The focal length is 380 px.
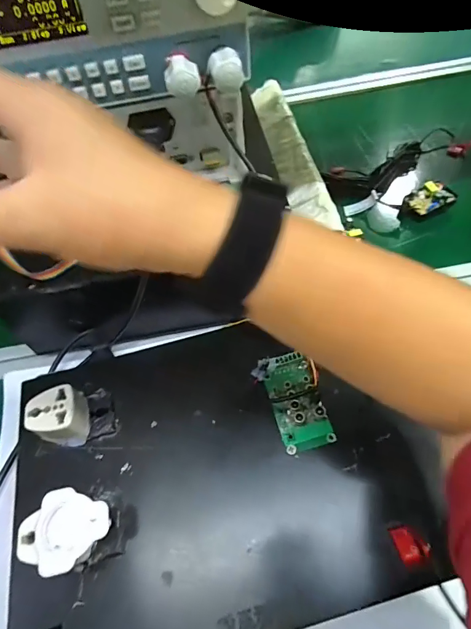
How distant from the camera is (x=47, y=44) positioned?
9.64 inches

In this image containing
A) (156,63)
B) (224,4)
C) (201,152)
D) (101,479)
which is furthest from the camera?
(201,152)

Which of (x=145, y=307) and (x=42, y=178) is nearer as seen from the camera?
(x=42, y=178)

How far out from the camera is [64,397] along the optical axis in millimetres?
303

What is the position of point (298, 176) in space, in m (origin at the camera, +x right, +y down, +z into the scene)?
(0.082, -0.179, 0.496)

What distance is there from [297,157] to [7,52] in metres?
0.352

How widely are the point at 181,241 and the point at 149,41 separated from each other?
0.192 meters

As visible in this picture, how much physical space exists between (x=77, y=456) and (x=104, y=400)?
0.048 m

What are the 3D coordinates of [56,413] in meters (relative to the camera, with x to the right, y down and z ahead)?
(-0.139, 0.077, 0.296)

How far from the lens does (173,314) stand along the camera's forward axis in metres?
0.427

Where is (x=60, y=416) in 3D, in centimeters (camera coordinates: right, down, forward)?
(-13.5, 7.9, 29.5)

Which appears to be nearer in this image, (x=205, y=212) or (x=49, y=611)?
(x=205, y=212)

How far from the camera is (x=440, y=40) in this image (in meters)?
0.751

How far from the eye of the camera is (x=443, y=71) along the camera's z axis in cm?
67.6

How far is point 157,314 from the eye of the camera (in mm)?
418

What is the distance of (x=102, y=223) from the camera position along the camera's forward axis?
13.7 centimetres

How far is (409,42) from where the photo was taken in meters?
0.759

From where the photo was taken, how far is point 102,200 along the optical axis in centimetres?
13.8

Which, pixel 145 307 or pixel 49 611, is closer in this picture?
pixel 49 611

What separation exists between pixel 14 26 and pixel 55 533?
12.52 inches

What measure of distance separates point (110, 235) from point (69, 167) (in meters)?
0.028

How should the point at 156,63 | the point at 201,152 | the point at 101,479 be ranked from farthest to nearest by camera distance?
the point at 201,152 > the point at 101,479 > the point at 156,63

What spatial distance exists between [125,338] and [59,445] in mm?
122
